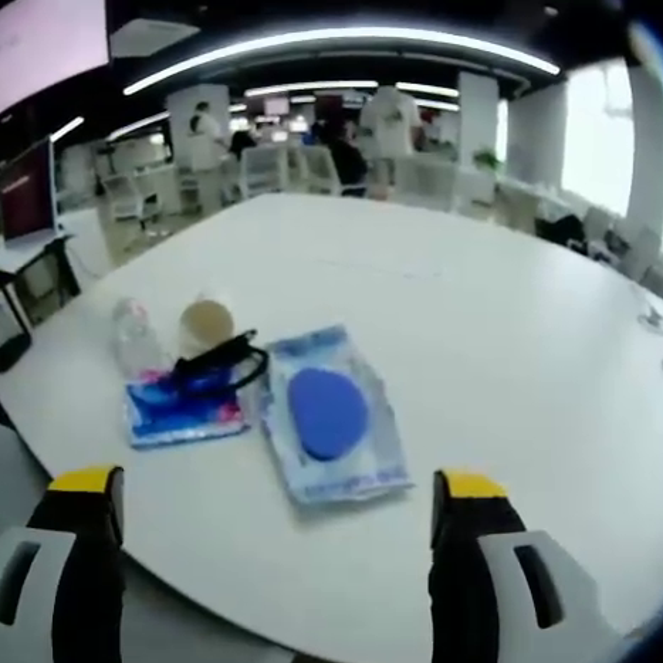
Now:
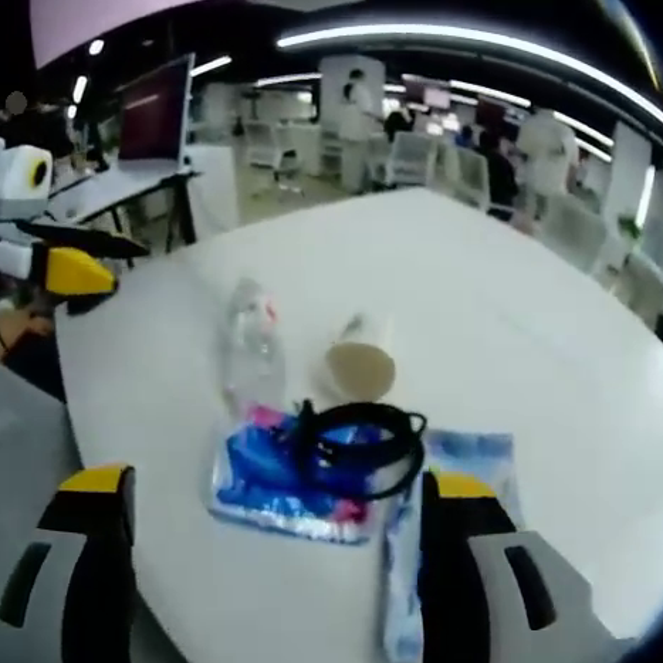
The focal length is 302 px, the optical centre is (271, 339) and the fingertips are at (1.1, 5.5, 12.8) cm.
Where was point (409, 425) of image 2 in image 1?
[246, 339]
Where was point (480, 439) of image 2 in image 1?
[314, 336]
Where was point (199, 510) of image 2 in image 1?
[125, 449]
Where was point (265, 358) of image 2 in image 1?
[140, 336]
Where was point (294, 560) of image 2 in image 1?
[202, 457]
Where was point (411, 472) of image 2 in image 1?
[259, 368]
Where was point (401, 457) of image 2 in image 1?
[244, 357]
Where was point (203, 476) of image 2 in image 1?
[121, 426]
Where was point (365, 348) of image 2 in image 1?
[202, 303]
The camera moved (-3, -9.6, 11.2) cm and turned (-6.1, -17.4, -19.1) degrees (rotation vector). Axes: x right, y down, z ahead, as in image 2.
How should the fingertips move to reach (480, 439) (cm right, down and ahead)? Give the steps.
Same point in image 1: (314, 336)
Lens distortion: too large to triangulate
Depth by eye ≈ 21.5 cm
Right of the camera ≈ 18.9 cm
Down from the camera ≈ 9.1 cm
Offset = (right, down, depth) − fingertips = (18.9, 9.1, 21.5) − (1.1, 5.5, 12.8) = (17.8, 3.6, 8.7) cm
Would closing now pinch that exact spot? no
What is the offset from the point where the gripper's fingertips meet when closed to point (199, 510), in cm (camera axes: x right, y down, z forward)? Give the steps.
Same point in image 1: (125, 449)
Lens distortion: too large to triangulate
Depth by eye ≈ 21.4 cm
Right of the camera ≈ -5.9 cm
Down from the camera ≈ 14.0 cm
Offset = (right, down, depth) − fingertips = (-5.9, 14.0, 21.4) − (1.1, 5.5, 12.8) = (-7.0, 8.5, 8.6) cm
Would closing now pinch that exact spot? no
